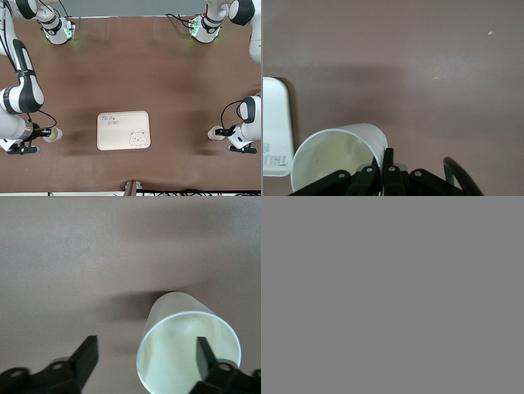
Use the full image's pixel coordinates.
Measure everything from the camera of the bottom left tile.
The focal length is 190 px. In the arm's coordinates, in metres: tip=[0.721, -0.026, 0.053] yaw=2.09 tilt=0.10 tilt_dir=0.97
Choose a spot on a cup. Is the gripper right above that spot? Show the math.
Cup: pixel (182, 353)
Where the gripper would land: (146, 349)
Gap right in the image ~ 0.036 m
Gap up in the image ~ -0.023 m
Image right, in the arm's axes = (cos(yaw), sin(yaw)) = (cos(2.09), sin(2.09)) = (-0.496, 0.868)
Image up, in the arm's axes = (-sin(yaw), cos(yaw)) = (-0.868, -0.496)
Move = gap right * image right + gap up * image up = 0.036 * (-0.496, 0.868) + (-0.023) * (-0.868, -0.496) = (0.002, 0.043) m
Target = tip + move = (0.721, -0.026) + (0.002, 0.043) = (0.723, 0.017) m
Distance to move = sqrt(0.002**2 + 0.043**2) = 0.043 m
Lined up (within 0.02 m)? 0.043 >= 0.02, so no
